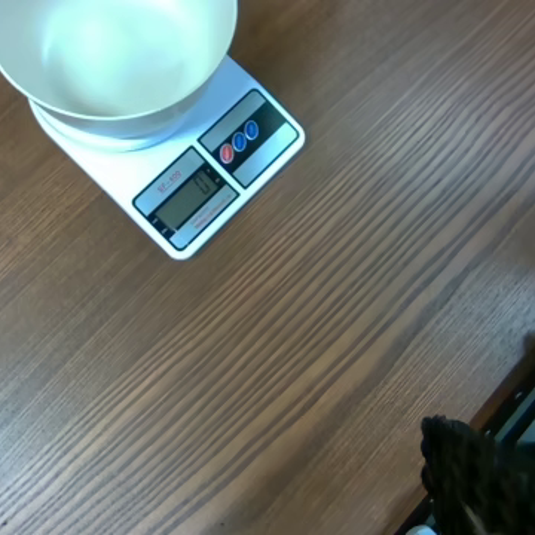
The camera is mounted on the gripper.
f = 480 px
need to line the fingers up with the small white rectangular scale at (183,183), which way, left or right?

left

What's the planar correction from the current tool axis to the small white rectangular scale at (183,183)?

21 millimeters left, then 34 millimeters down

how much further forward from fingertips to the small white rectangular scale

297 millimeters

